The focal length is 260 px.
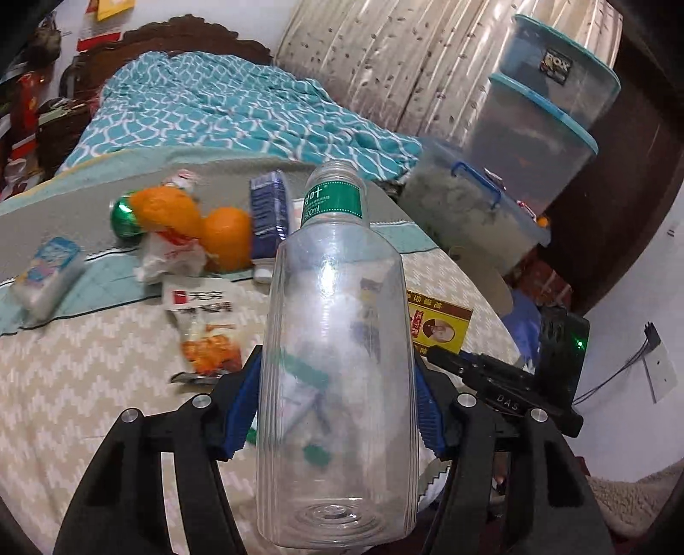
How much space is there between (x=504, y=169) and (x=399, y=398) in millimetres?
752

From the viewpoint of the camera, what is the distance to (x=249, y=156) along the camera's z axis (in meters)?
0.49

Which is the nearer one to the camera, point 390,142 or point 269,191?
point 269,191

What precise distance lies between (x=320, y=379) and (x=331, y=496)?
38 millimetres

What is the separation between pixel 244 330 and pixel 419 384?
200 mm

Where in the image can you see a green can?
(124, 219)

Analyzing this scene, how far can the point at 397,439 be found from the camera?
72 mm

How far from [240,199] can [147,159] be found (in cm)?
24.2

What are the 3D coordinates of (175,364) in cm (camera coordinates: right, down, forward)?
(-14.2, 6.9, 19.5)

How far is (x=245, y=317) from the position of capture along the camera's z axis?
0.26 m

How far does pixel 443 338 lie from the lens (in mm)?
235

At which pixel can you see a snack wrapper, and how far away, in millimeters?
(201, 325), 228 millimeters

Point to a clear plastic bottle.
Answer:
[338,342]

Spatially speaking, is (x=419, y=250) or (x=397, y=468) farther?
(x=419, y=250)

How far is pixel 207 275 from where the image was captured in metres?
0.27

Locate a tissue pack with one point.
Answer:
(47, 273)

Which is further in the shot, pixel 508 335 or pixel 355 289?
pixel 508 335

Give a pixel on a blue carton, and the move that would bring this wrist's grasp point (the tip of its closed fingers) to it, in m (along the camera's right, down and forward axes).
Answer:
(269,208), offset (-0.074, -0.124, 0.152)

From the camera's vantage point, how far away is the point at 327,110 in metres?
1.14

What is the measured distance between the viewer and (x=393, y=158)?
873 millimetres

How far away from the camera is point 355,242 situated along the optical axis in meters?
0.11

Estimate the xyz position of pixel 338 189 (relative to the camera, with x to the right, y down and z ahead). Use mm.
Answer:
(2, -54, 136)
